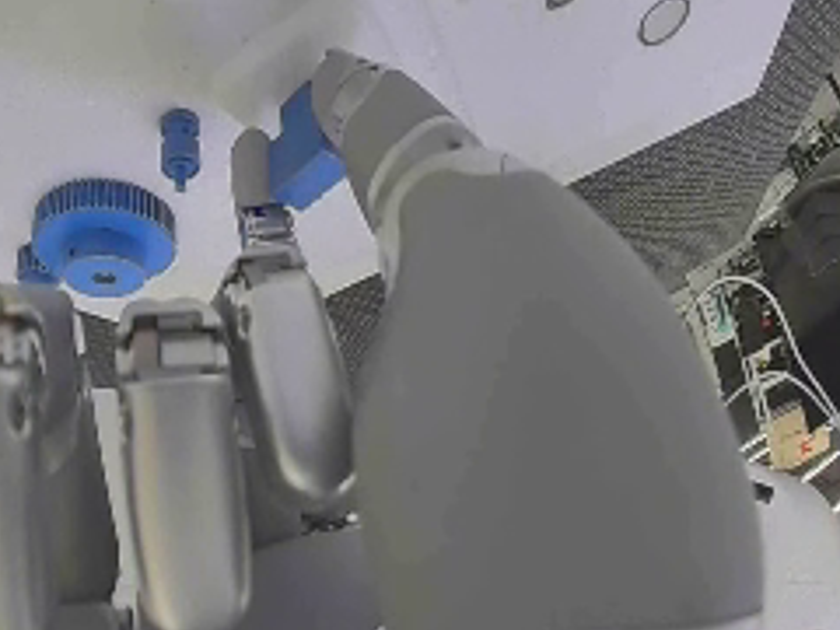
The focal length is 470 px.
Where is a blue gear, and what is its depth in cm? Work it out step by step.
Position in the image: (96, 232)
Endpoints: (103, 180), (103, 295)
Span in pixels = 295 - 180 = 115 px
True span ≈ 4.3 cm
Depth = focal length * true span / span in pixels = 470 * 4.3 / 115 = 17.6 cm
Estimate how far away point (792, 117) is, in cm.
26.5
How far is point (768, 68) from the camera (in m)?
0.210
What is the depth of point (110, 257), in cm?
16.8
